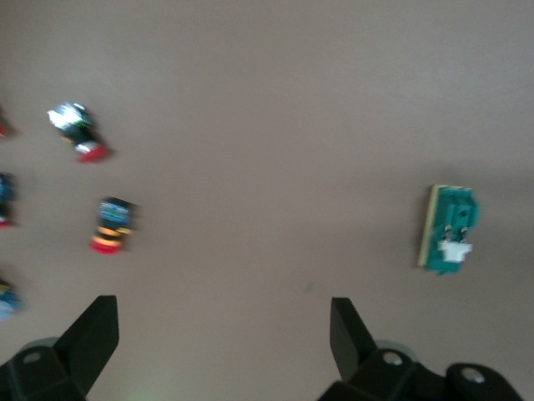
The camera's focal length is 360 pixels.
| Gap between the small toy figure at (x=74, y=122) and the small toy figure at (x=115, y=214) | 5.4 cm |
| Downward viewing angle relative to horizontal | 78 deg |
